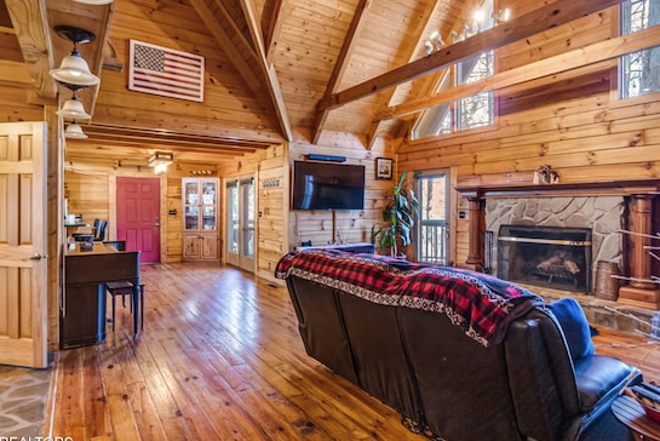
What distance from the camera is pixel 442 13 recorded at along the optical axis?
19.3ft

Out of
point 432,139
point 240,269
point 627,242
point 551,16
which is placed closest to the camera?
point 551,16

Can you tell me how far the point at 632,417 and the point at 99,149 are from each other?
9.03 metres

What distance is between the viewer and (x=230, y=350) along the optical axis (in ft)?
12.6

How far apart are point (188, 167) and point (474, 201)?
6.81 metres

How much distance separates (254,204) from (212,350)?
4.11m

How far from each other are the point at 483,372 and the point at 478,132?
469cm

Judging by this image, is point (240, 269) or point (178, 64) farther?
point (240, 269)

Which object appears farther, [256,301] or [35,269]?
[256,301]

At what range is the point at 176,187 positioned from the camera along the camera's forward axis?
31.3 feet

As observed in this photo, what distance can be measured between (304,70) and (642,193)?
14.8ft

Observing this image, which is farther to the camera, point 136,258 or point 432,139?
point 432,139

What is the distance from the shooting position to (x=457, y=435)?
2178 mm

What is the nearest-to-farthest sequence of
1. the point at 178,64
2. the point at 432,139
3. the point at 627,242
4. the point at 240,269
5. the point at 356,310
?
1. the point at 356,310
2. the point at 627,242
3. the point at 178,64
4. the point at 432,139
5. the point at 240,269

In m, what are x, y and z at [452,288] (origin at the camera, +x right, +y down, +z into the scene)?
(0.61, 0.34, 1.97)

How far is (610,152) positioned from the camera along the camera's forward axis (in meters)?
4.47

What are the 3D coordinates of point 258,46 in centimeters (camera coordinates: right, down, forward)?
(-91, -224, 510)

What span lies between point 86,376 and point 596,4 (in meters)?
5.07

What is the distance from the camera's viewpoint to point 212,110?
590 cm

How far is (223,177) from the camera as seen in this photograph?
973 cm

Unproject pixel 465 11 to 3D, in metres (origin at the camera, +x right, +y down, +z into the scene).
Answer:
(2.12, -3.26, 6.01)

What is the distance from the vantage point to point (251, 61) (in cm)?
568

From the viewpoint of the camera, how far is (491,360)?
1874 mm
